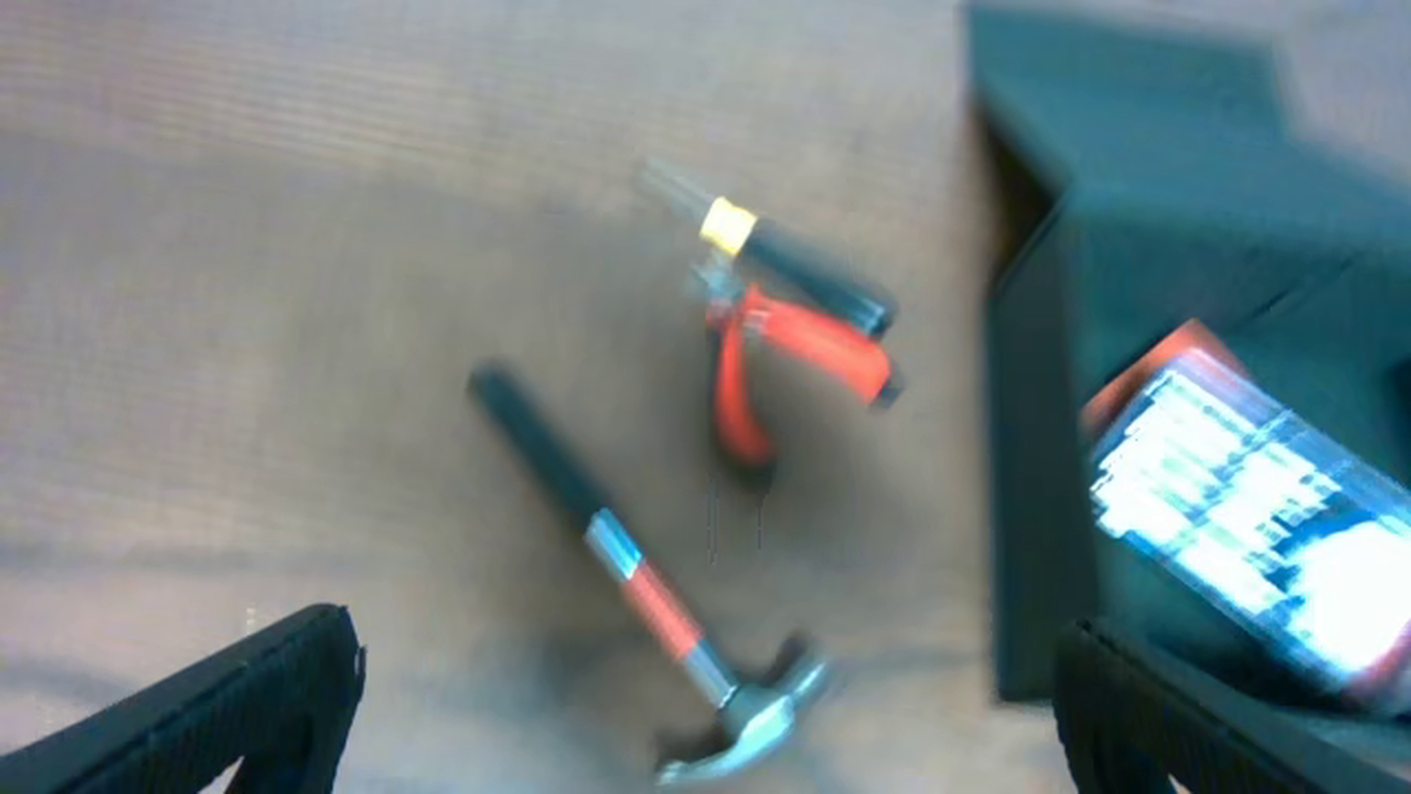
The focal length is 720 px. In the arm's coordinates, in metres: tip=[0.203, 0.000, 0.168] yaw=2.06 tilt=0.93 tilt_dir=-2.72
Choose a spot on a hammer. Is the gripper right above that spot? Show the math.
Hammer: at (761, 704)
Where the gripper would land: (661, 722)
Error right in the picture ≈ 0.033 m
Error up in the picture ≈ 0.005 m
Picture right, in the arm's axes = (cos(yaw), sin(yaw)) = (cos(2.06), sin(2.06)) = (-0.470, 0.883)
Picture up, in the arm's axes = (-sin(yaw), cos(yaw)) = (-0.883, -0.470)
Move = error right · picture right + error up · picture up = 0.033 · (-0.470, 0.883) + 0.005 · (-0.883, -0.470) = (-0.020, 0.027) m
Goal = tip + move = (0.203, 0.000) + (-0.020, 0.027) = (0.183, 0.027) m
Length of the move = √((-0.020)² + 0.027²) = 0.034 m
Lined up (within 0.02 m)? 0.034 ≥ 0.02, so no
